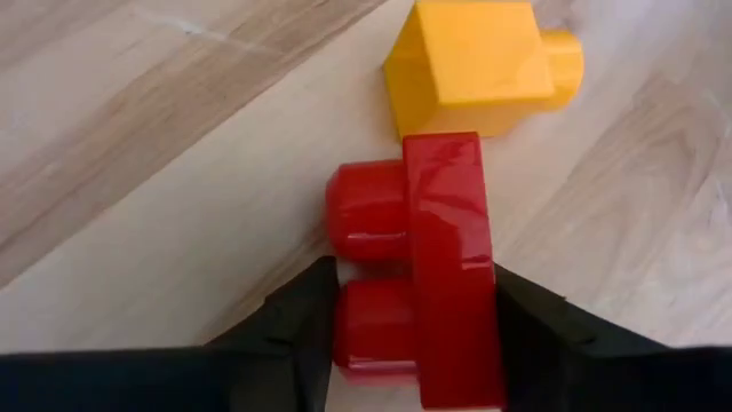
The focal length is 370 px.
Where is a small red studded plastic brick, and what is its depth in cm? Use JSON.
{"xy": [429, 269], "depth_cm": 8.7}
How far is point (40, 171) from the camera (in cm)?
9.2
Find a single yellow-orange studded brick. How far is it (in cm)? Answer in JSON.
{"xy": [475, 63], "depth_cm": 9.5}
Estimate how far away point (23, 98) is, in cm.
9.4
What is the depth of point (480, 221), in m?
0.09
